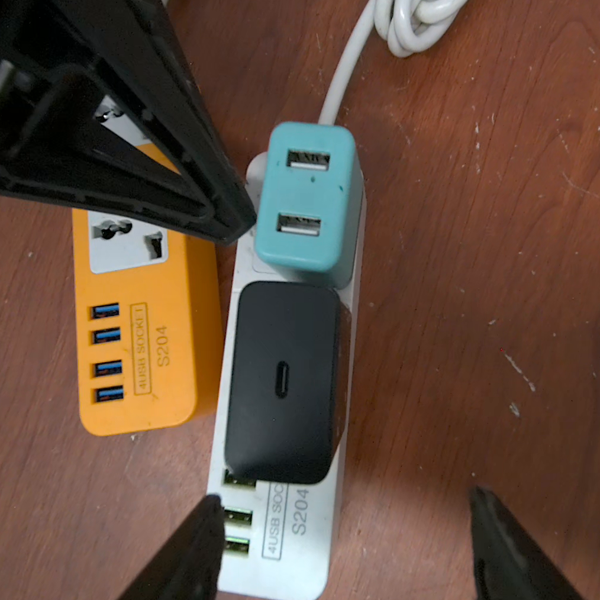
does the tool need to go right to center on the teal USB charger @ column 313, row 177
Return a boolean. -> false
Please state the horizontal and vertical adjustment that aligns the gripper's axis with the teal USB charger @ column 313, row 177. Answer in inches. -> 0.5 inches to the left; 2.5 inches up
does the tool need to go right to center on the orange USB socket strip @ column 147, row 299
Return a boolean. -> false
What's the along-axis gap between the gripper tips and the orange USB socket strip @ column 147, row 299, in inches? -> 3.1 inches
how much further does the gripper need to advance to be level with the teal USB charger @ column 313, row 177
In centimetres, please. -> 5.5 centimetres
